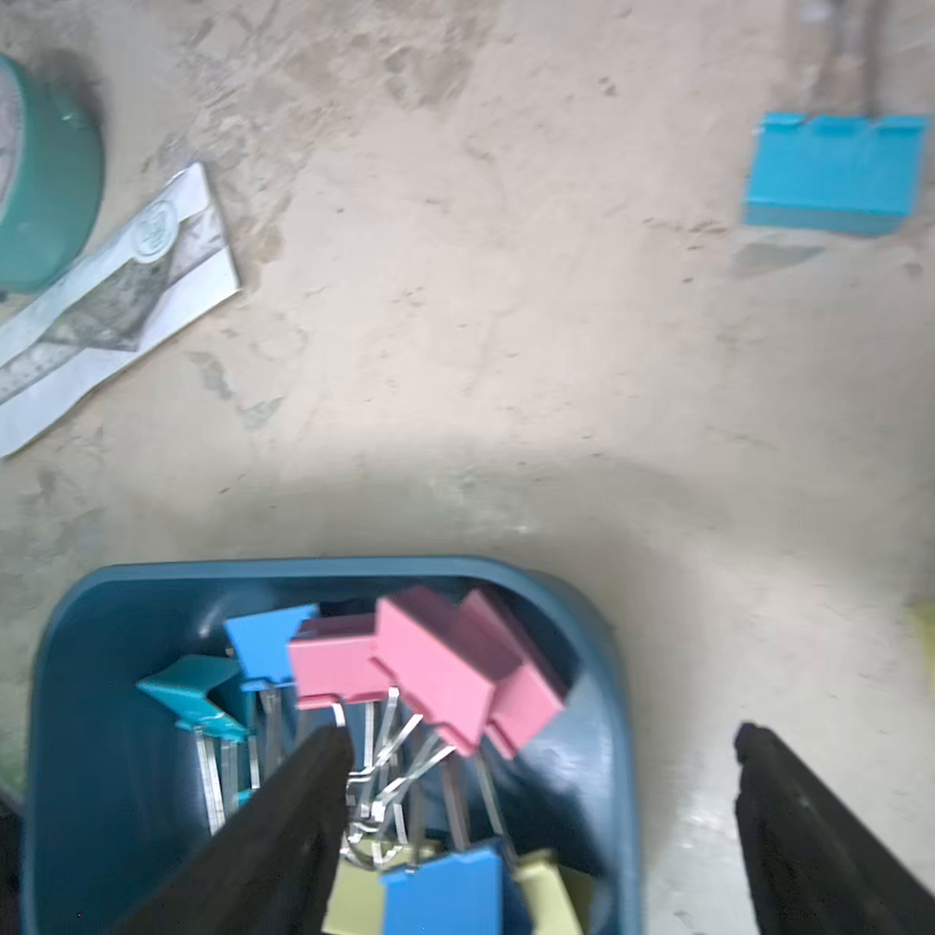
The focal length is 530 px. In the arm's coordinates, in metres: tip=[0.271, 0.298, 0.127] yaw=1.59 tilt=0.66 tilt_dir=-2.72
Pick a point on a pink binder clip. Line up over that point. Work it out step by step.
Pink binder clip: at (449, 664)
Going straight down, the gripper lands at: (631, 644)
Error right in the image ≈ -0.056 m
Error up in the image ≈ -0.002 m
Image right, in the arm's axes = (cos(yaw), sin(yaw)) = (cos(1.59), sin(1.59)) = (-0.019, 1.000)
Image up, in the arm's axes = (-sin(yaw), cos(yaw)) = (-1.000, -0.019)
Move = error right * image right + error up * image up = -0.056 * (-0.019, 1.000) + (-0.002) * (-1.000, -0.019) = (0.003, -0.056) m
Target = tip + move = (0.271, 0.298) + (0.003, -0.056) = (0.274, 0.242) m
Distance to move = sqrt(0.003^2 + (-0.056)^2) = 0.056 m
Lined up to begin with (within 0.02 m)? 0.056 >= 0.02, so no
